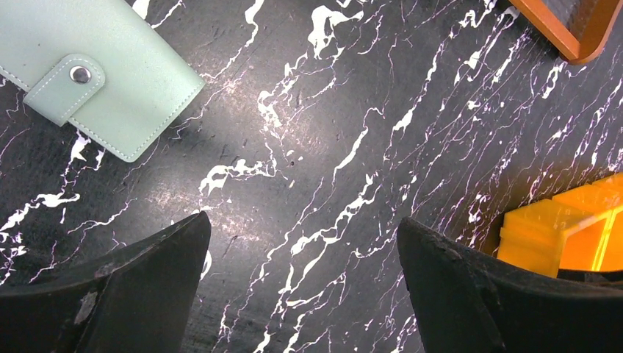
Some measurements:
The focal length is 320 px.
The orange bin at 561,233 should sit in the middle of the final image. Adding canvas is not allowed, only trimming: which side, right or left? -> left
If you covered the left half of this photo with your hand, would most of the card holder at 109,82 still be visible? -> no
